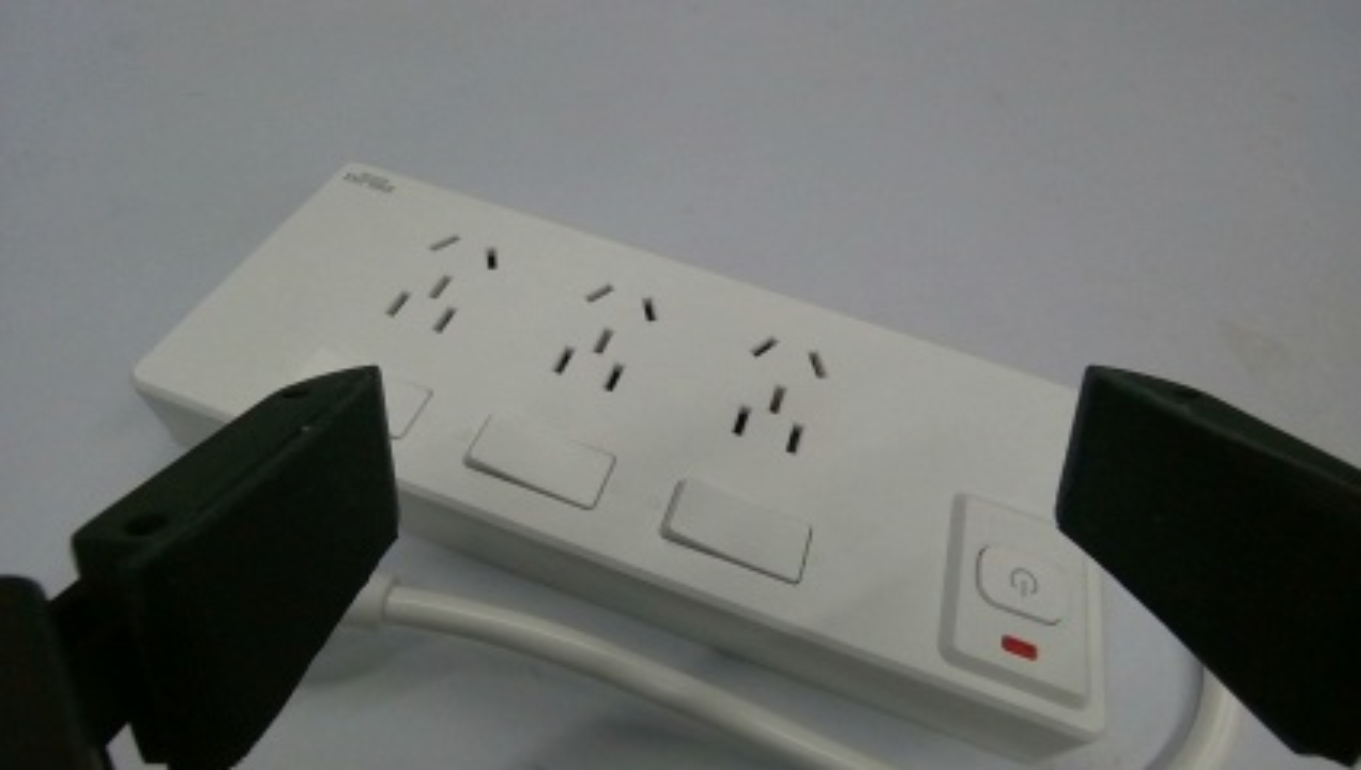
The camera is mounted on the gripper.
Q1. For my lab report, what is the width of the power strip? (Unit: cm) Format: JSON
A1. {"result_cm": 8.6}

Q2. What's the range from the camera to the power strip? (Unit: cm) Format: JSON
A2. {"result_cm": 15.1}

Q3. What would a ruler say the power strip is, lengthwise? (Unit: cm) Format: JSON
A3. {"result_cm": 21.1}

